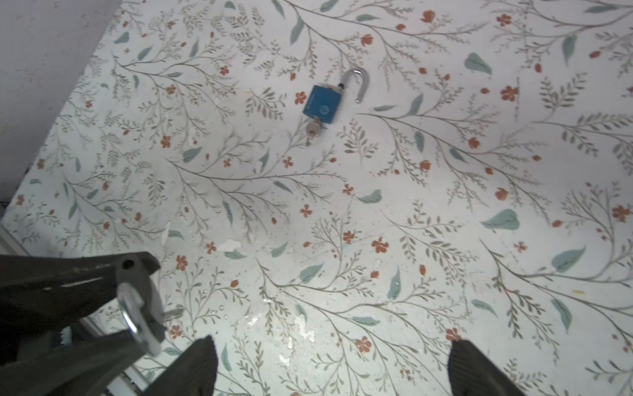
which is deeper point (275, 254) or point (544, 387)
point (275, 254)

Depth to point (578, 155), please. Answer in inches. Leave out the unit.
10.1

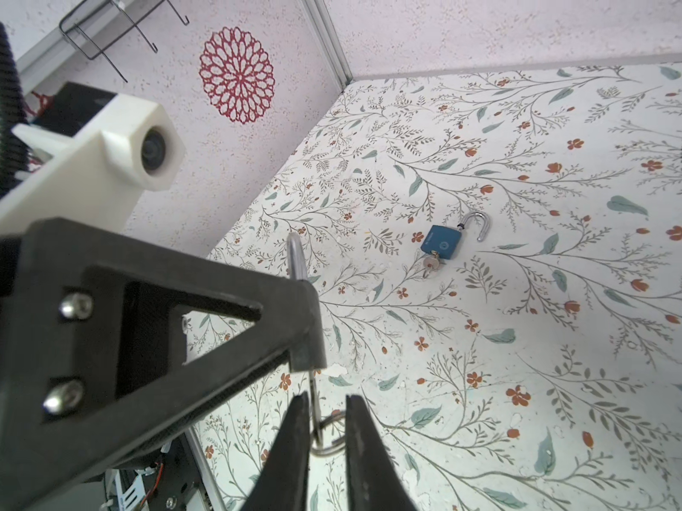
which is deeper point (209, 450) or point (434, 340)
point (209, 450)

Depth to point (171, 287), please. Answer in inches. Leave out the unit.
3.3

